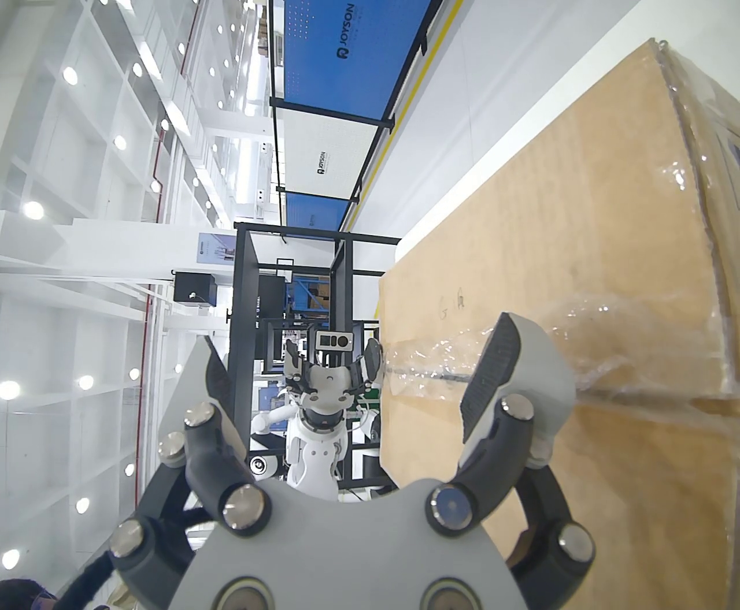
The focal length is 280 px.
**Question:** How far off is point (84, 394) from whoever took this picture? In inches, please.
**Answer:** 119.2 in

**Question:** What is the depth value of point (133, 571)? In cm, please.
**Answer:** 5.8 cm

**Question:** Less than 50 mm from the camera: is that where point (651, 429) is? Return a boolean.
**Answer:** false

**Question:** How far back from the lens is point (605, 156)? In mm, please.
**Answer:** 94 mm

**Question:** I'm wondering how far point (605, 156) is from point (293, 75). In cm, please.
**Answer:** 289.3 cm

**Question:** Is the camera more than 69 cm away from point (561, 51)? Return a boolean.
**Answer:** true

